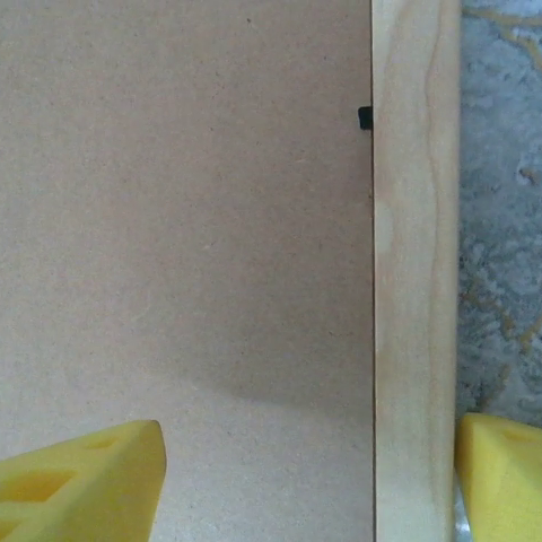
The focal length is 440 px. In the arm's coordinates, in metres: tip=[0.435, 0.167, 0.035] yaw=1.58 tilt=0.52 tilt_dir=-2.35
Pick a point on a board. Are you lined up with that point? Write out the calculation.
Board: at (416, 33)
Where the gripper would land: (333, 409)
Offset right in the picture ≈ 0.023 m
Offset up in the picture ≈ 0.078 m
Picture right, in the arm's axes = (cos(yaw), sin(yaw)) = (cos(1.58), sin(1.58)) = (-0.009, 1.000)
Picture up, in the arm's axes = (-sin(yaw), cos(yaw)) = (-1.000, -0.009)
Move = offset right × picture right + offset up × picture up = 0.023 × (-0.009, 1.000) + 0.078 × (-1.000, -0.009) = (-0.078, 0.022) m
New position = tip + move = (0.435, 0.167) + (-0.078, 0.022) = (0.357, 0.189) m
Length of the move = √((-0.078)² + 0.022²) = 0.081 m
Lined up (within 0.02 m)? 0.081 ≥ 0.02, so no
